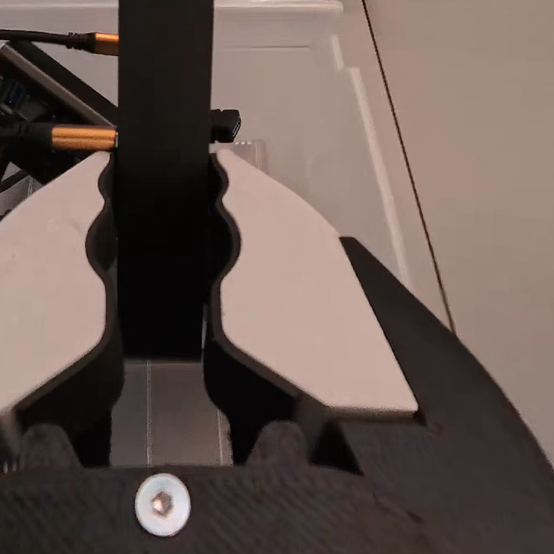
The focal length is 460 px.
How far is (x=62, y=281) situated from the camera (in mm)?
79

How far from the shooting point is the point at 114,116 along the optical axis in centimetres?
18.3

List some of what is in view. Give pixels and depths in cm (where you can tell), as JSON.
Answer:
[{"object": "clear plastic bin", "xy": [275, 14]}, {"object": "small black plug", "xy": [224, 124], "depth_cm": 17.6}, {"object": "flat black hub", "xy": [165, 62], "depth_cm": 10.2}]

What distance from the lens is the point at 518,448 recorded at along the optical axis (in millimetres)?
74

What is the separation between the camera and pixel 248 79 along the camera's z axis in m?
0.29

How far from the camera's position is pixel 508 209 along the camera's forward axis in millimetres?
340
